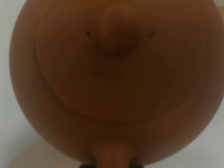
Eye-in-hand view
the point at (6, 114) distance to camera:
22.3 cm
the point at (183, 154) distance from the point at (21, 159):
10.7 cm
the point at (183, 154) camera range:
21.7 cm
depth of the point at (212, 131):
21.5 cm
